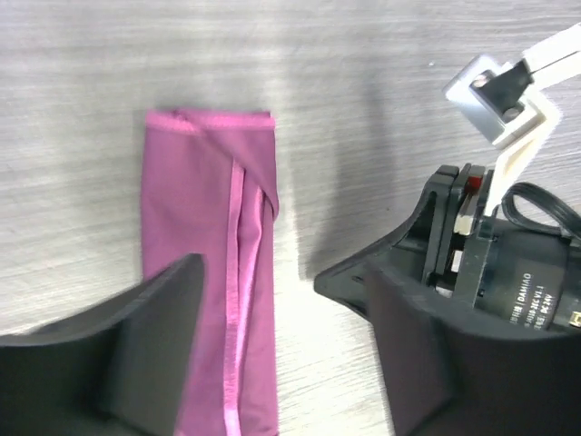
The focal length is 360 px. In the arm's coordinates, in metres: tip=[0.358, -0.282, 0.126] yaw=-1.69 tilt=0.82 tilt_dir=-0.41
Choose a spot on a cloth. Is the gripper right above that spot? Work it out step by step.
Cloth: at (209, 179)
Spot straight below the gripper: (243, 234)
Offset right in the image ≈ -0.022 m
Offset up in the image ≈ 0.036 m
Image right, in the arm's axes = (cos(yaw), sin(yaw)) = (cos(-1.69), sin(-1.69)) = (-0.119, -0.993)
Image up, in the arm's axes = (-sin(yaw), cos(yaw)) = (0.993, -0.119)
Move = offset right × image right + offset up × image up = -0.022 × (-0.119, -0.993) + 0.036 × (0.993, -0.119) = (0.038, 0.018) m
New position = tip + move = (0.358, -0.282) + (0.038, 0.018) = (0.396, -0.264) m
Distance to move = √(0.038² + 0.018²) = 0.042 m
Lined up (within 0.02 m)? 0.042 ≥ 0.02, so no
